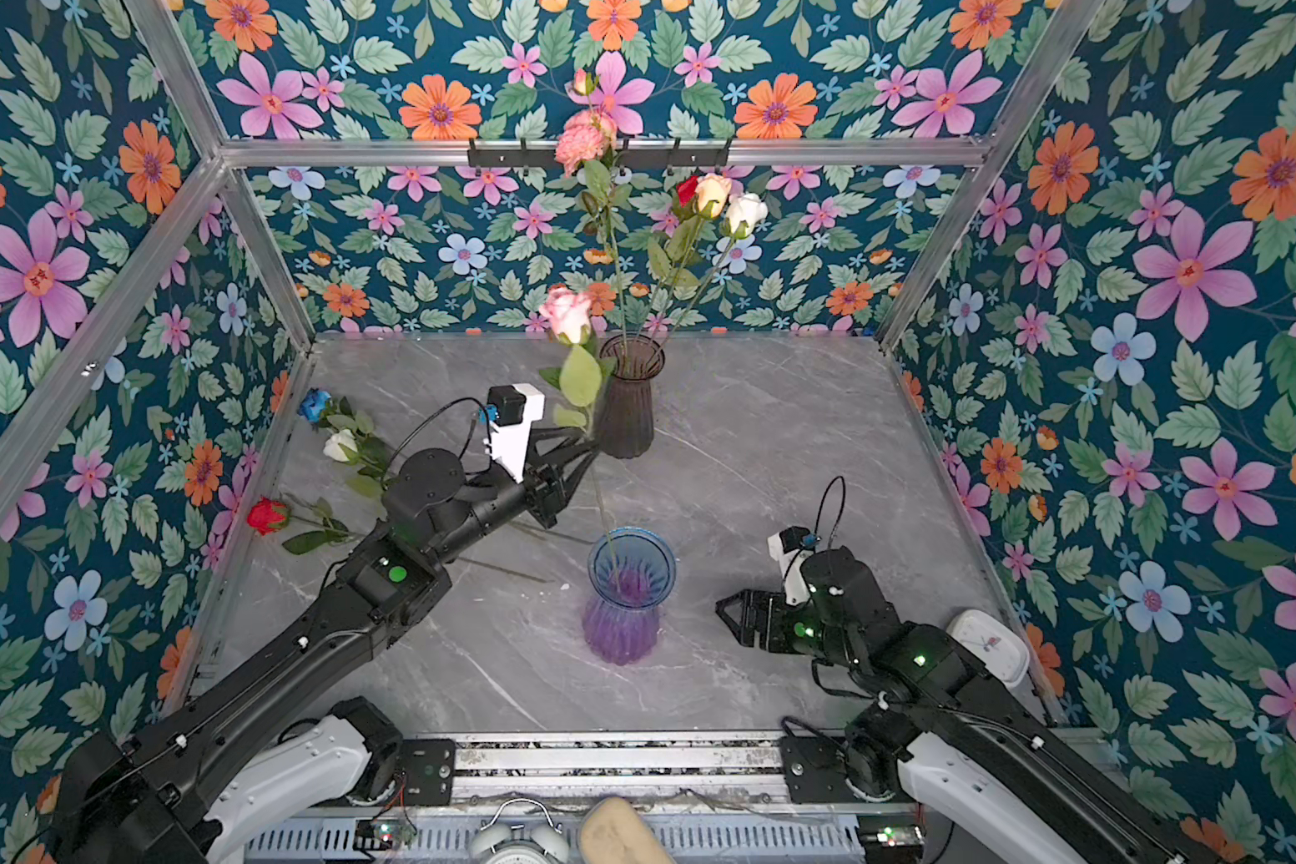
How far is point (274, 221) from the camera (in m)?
1.050
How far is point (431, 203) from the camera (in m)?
1.031
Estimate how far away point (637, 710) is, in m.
0.803
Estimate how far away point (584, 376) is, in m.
0.652
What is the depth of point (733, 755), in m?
0.765
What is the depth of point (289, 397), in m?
1.193
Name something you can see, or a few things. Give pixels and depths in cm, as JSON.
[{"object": "blue rose stem", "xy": [316, 406], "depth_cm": 105.7}]
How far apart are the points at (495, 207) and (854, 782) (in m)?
0.960
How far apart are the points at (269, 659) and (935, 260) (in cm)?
116.9
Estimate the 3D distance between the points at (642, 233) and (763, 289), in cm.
27.3
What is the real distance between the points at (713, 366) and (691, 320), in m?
0.117
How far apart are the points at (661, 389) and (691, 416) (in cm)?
7.7
